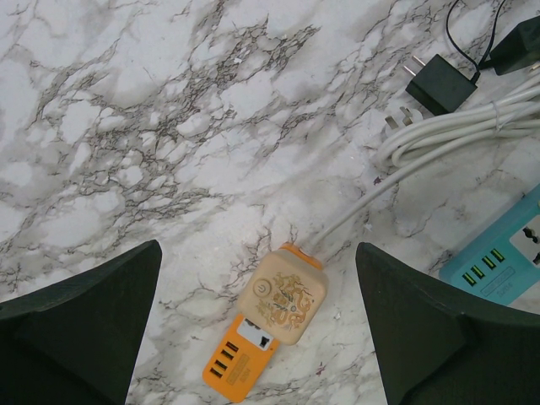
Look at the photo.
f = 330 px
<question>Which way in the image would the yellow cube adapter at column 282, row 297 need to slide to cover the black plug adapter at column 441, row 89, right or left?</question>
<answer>right</answer>
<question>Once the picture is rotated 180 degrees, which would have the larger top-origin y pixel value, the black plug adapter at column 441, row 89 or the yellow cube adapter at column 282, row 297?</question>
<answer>the black plug adapter</answer>
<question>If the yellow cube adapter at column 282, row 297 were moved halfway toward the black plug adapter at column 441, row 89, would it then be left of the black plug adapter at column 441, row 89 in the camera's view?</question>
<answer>yes</answer>
